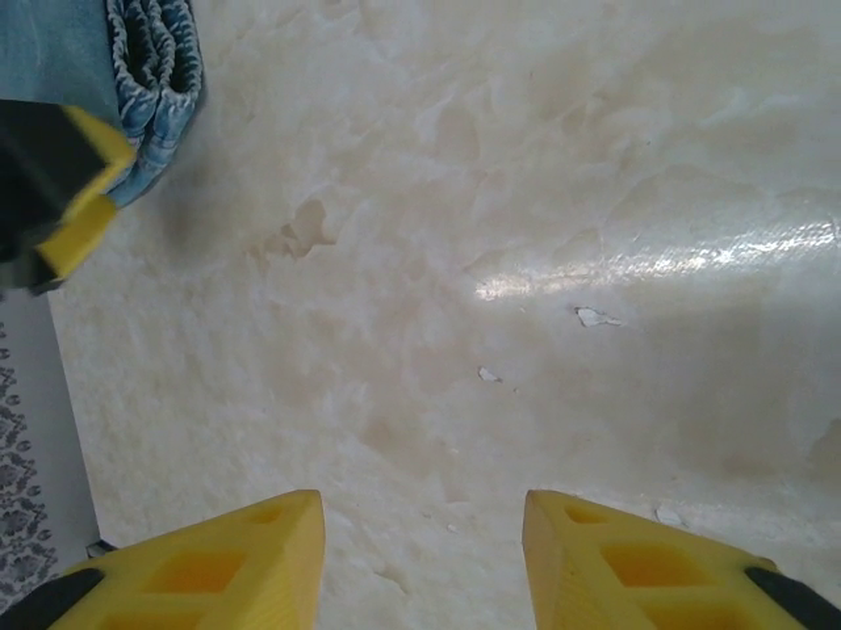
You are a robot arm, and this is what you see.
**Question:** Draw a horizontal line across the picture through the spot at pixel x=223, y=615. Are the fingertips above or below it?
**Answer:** The fingertips appear above the spot at pixel x=223, y=615 in the picture.

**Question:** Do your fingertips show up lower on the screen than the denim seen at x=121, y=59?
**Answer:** Yes.

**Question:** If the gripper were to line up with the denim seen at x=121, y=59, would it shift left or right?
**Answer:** The answer is left.

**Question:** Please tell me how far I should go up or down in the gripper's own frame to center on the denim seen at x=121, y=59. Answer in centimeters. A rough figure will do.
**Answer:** It's 8 cm up in the gripper's frame.

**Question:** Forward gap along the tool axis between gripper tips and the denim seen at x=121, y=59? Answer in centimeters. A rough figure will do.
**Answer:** It's 26 cm.

